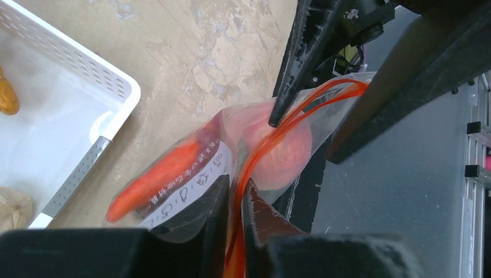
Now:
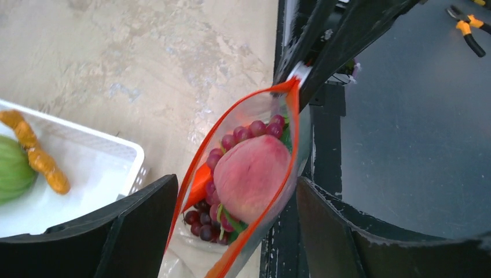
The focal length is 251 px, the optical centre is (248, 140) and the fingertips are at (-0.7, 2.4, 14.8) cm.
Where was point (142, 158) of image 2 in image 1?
[137, 98]
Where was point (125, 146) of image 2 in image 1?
[117, 77]
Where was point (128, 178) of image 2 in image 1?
[115, 119]
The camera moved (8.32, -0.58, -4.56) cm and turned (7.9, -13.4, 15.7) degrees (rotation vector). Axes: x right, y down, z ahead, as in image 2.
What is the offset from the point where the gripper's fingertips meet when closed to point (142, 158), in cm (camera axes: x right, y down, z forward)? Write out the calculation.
Same point in image 1: (137, 98)
Lens distortion: small
Corrected for the turn = (137, 98) rotated by (-7.9, 13.4, -15.7) degrees = (200, 156)
Disparity in x = 200 - 142 = 58 px
Pixels from centre = 200 - 248 = -48 px
Depth = (focal length × move right - pixels from centre × move ahead) / disparity = (251 × 8.32 - (-48) × (-4.56)) / 58 = (2088.32 - 218.88) / 58 = 1869.44 / 58 = 32.2 cm
Right of the camera ≈ -13.8 cm
Down from the camera ≈ 2.4 cm
Offset = (right, down, depth) - fingertips = (-13.8, 2.4, 32.2) - (-0.7, 2.4, 14.8) = (-13.1, 0.0, 17.4) cm
If I closed now, would that point be between the fingertips? no
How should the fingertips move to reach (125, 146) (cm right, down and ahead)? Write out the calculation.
Same point in image 1: (117, 77)
Lens distortion: small
Corrected for the turn = (117, 77) rotated by (-7.9, 13.4, -15.7) degrees = (179, 143)
Disparity in x = 179 - 125 = 54 px
Pixels from centre = 179 - 248 = -69 px
Depth = (focal length × move right - pixels from centre × move ahead) / disparity = (251 × 8.32 - (-69) × (-4.56)) / 54 = (2088.32 - 314.64) / 54 = 1773.68 / 54 = 32.8 cm
Right of the camera ≈ -16.2 cm
Down from the camera ≈ 0.9 cm
Offset = (right, down, depth) - fingertips = (-16.2, 0.9, 32.8) - (-0.7, 2.4, 14.8) = (-15.5, -1.5, 18.0) cm
If I closed now, would that point be between the fingertips? no
